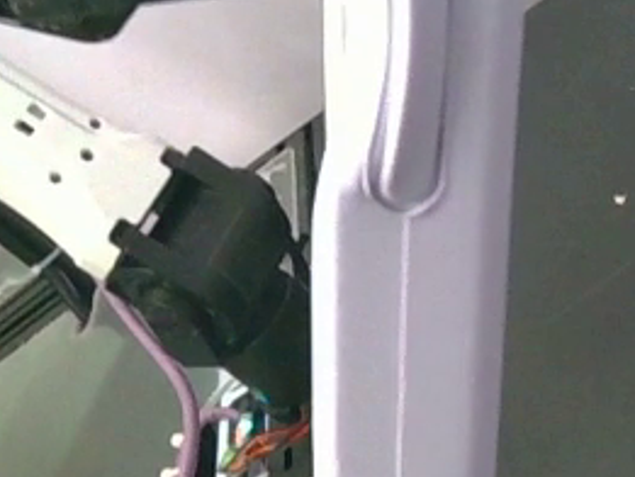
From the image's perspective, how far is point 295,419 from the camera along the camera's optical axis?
51.8 cm

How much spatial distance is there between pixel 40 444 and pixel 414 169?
2.447 feet

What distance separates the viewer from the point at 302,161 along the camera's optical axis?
0.77 metres

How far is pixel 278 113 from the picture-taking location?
0.81m

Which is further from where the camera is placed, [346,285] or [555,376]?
[555,376]

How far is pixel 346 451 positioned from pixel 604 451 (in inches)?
14.06

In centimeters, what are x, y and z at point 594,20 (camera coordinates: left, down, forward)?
(-18.1, -14.1, 61.9)

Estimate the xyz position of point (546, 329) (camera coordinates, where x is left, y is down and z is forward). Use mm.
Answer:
(-112, 45, 458)

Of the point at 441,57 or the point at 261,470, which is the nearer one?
the point at 441,57

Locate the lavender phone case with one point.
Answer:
(424, 334)

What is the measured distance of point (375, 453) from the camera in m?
0.06

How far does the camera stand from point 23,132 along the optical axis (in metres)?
0.45

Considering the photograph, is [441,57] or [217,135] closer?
[441,57]

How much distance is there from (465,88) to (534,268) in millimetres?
455

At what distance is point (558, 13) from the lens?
0.66 m

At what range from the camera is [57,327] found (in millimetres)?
884

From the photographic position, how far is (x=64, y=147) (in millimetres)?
449

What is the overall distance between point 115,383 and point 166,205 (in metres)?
0.31
